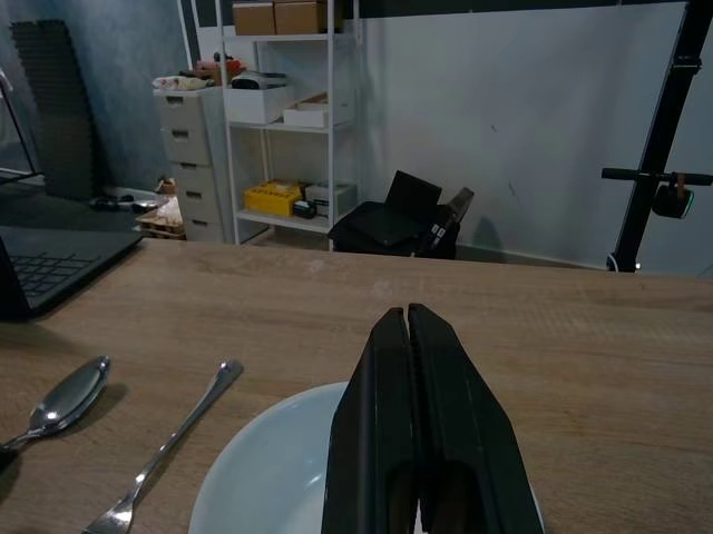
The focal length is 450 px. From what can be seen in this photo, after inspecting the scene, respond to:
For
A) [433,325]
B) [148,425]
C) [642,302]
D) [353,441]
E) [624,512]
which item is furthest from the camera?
[642,302]

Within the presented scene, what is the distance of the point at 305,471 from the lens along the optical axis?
0.839 ft

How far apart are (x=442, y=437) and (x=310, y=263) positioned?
0.468 metres

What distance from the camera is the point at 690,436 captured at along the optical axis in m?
0.295

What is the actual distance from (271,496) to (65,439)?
0.164 metres

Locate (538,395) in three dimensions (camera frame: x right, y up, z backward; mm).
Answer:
(130, -96, -331)

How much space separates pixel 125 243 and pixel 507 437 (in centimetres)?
59.3

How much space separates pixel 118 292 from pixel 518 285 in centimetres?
41.9

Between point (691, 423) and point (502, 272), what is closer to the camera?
point (691, 423)

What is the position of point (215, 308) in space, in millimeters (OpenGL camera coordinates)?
(-139, -45, -449)

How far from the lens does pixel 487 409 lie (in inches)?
2.90

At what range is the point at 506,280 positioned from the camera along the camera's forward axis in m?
0.480

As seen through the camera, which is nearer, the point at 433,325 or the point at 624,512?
the point at 433,325

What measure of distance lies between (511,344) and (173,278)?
1.177ft

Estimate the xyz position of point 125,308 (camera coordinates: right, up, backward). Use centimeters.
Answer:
(-23.1, -4.6, -45.6)

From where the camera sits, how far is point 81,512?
25.9cm

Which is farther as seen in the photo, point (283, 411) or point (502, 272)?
point (502, 272)

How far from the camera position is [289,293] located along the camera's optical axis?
0.471 metres

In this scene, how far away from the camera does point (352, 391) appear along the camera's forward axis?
0.262 feet

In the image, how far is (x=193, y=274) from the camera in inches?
20.26

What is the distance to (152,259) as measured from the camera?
555 millimetres

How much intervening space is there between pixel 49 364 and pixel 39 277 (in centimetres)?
15.8

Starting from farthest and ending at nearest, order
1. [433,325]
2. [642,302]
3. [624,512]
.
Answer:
[642,302]
[624,512]
[433,325]
